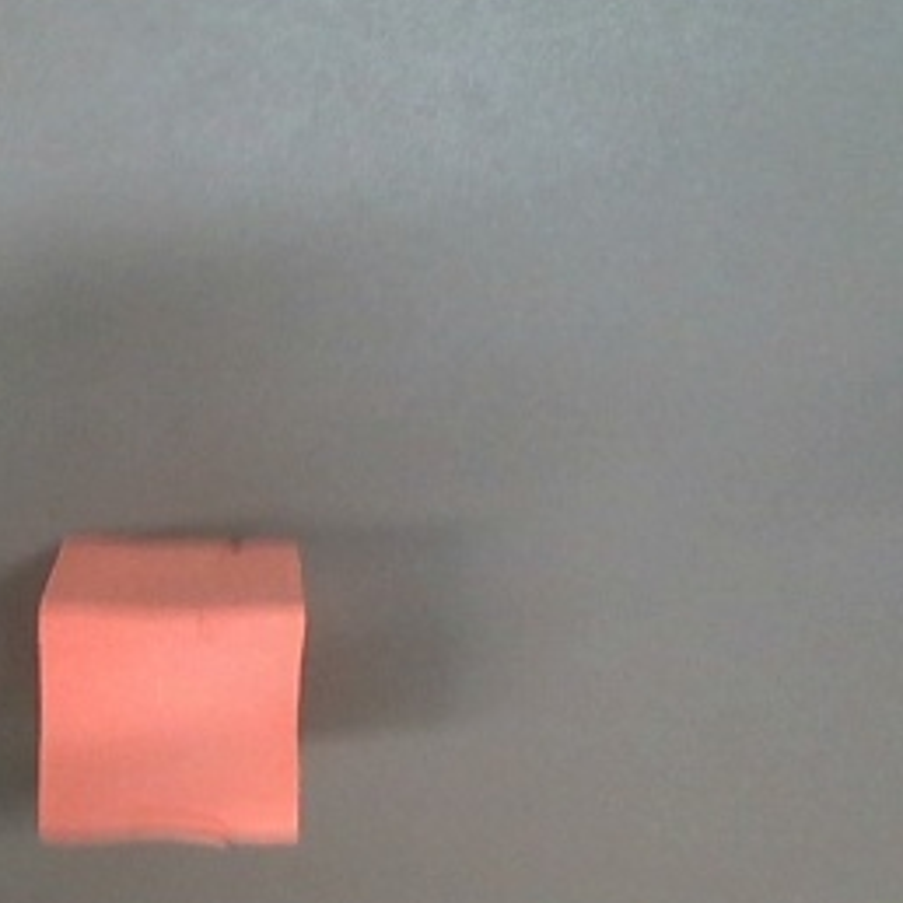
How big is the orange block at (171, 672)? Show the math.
Actual size ≈ 8.1 cm
Opposite edges: (171, 540), (171, 838)
Size in the image = 838 - 540 = 298 px
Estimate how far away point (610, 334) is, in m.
0.36
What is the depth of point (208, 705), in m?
0.33
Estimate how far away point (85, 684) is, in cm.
32.7
